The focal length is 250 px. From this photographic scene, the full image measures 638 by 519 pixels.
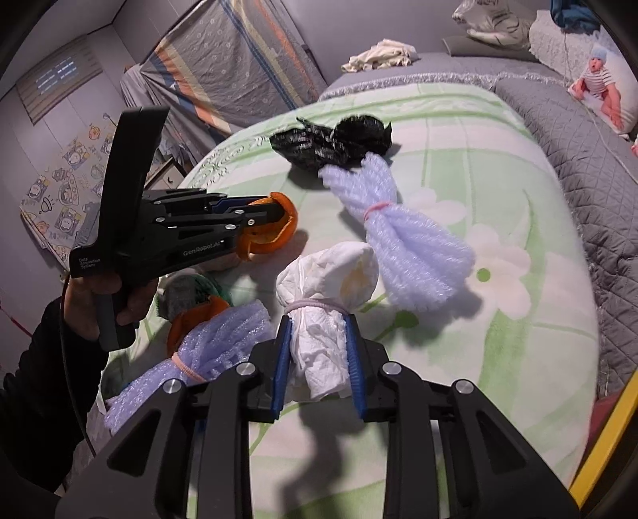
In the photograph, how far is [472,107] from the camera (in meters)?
0.246

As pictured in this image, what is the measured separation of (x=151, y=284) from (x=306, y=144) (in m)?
0.207

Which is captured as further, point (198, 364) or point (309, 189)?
point (309, 189)

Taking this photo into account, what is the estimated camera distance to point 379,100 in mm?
360

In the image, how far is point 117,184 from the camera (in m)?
0.098

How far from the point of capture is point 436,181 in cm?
18.9

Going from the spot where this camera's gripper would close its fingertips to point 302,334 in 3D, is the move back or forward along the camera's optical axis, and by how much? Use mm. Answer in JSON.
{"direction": "back", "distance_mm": 25}

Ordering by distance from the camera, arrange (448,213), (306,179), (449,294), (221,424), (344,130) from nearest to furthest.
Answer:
1. (221,424)
2. (449,294)
3. (448,213)
4. (344,130)
5. (306,179)

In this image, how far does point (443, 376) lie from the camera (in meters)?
0.102

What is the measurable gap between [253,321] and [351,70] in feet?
5.825

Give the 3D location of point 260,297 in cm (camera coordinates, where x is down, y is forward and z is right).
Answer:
(3.1, 19.9, -4.8)

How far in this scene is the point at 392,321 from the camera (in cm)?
13.5

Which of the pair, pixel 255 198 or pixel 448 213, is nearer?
pixel 448 213

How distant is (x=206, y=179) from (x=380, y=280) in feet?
1.494

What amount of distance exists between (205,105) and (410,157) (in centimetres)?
228.7

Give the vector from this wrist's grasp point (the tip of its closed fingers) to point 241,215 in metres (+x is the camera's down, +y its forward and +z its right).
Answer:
(-0.070, 0.048, -0.060)

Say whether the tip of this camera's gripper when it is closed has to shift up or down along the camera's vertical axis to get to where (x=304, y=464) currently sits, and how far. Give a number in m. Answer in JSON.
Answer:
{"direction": "down", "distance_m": 0.076}

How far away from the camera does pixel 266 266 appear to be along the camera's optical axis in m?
0.220

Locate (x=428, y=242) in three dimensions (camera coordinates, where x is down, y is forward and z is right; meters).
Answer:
(-0.009, 0.120, 0.057)

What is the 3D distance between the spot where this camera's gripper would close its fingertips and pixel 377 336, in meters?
0.034

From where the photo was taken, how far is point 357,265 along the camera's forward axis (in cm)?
11.5

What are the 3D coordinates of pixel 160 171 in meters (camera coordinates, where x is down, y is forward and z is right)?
(-1.045, 2.322, -1.868)

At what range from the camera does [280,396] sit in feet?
0.235

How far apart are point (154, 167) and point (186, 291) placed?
10.019ft

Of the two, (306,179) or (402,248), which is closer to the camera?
(402,248)

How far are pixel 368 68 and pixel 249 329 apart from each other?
1.701 meters

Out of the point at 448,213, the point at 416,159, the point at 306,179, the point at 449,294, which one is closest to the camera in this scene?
the point at 449,294
